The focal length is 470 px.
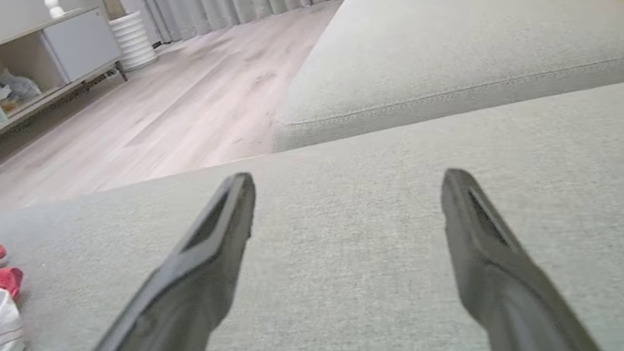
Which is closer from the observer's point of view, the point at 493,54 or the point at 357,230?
the point at 357,230

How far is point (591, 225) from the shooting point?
23.7 centimetres

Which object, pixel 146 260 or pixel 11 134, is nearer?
pixel 146 260

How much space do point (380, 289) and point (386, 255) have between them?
2.5cm

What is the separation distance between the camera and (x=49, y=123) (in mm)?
2634

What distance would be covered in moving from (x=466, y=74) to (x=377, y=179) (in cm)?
30.4

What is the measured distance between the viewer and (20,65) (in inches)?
100.76

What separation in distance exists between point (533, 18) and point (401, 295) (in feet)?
1.782

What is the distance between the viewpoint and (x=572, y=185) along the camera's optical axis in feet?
0.878

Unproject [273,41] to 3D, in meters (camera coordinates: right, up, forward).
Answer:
(-0.225, 0.800, 2.749)

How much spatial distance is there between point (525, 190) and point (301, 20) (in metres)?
3.008

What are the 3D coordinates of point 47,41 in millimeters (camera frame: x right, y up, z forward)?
(-1371, 700, 2455)

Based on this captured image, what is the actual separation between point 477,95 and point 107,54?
2762 mm

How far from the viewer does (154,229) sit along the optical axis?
0.385 metres

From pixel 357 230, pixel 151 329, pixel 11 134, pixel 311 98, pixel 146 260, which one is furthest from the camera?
pixel 11 134

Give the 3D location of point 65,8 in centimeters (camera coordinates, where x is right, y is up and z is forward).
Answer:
(-160.0, 109.0, 305.3)

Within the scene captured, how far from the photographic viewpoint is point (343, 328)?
0.232m

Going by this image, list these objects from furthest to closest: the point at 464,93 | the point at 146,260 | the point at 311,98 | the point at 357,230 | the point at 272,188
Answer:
the point at 311,98 → the point at 464,93 → the point at 272,188 → the point at 146,260 → the point at 357,230

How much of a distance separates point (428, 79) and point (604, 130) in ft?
0.979

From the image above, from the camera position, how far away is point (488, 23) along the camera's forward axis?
64.2 centimetres

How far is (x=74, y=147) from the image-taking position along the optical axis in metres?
2.052

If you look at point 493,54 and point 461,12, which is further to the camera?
point 461,12

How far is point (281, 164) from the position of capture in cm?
43.0
